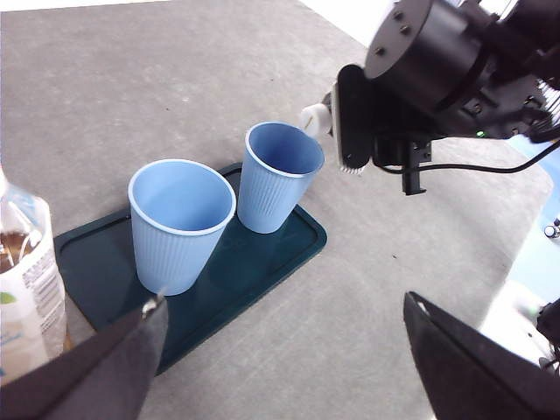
Distance of the spot at (x=96, y=185) relative to the spot at (x=508, y=251), in metres? Answer: 0.570
the depth at the spot at (x=508, y=251), in metres? Answer: 0.597
For this image, determine the depth of the spot at (x=161, y=92). In metres, please. Answer: 0.592
